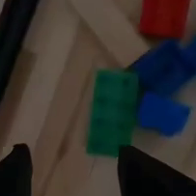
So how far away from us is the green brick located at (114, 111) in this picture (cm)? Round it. 23cm
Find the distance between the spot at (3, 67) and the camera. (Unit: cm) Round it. 25cm
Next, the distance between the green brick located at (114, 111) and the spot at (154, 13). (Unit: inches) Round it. 3in
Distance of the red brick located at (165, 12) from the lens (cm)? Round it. 23cm
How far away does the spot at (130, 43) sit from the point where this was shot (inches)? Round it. 9in
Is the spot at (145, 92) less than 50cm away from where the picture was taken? yep
